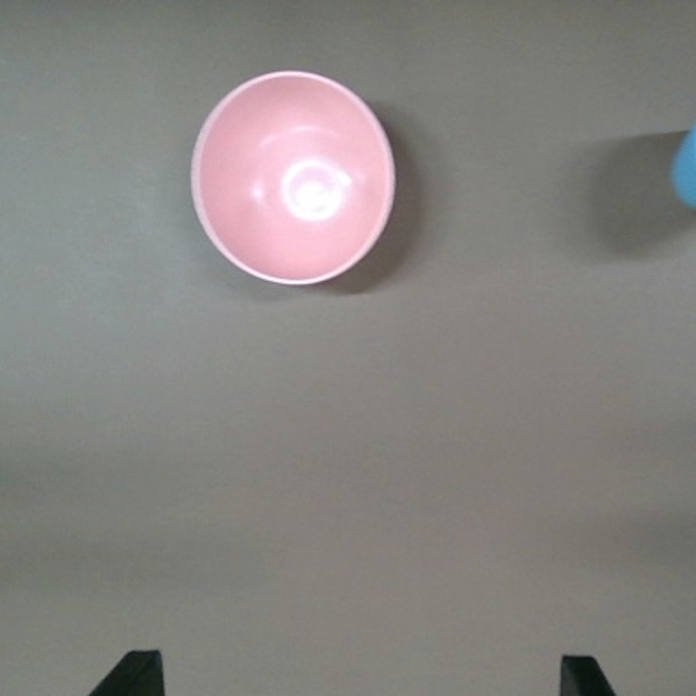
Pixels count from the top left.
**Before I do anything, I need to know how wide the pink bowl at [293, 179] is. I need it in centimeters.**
13.7 cm

